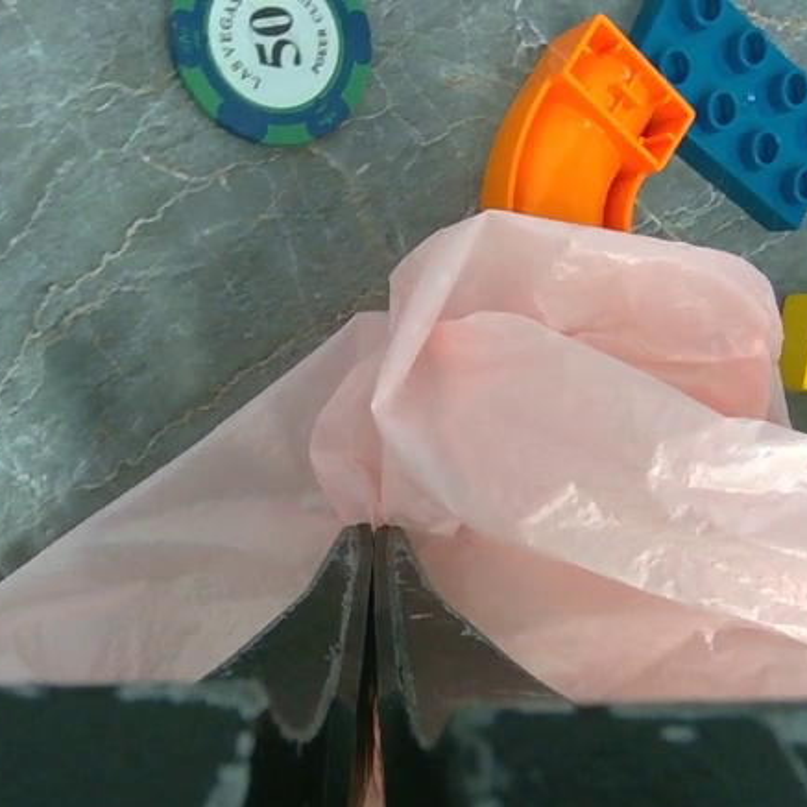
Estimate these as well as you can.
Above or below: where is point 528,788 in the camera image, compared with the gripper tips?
Point 528,788 appears below the gripper tips in the camera image.
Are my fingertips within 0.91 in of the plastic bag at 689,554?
no
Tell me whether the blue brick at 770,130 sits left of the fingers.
no
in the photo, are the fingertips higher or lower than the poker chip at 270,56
The fingertips are lower in the photo.
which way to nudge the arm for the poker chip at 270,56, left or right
Left, I think.
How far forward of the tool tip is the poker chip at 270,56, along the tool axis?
About 7.7 cm along the axis.
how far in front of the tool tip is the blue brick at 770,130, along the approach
Approximately 9.5 cm.
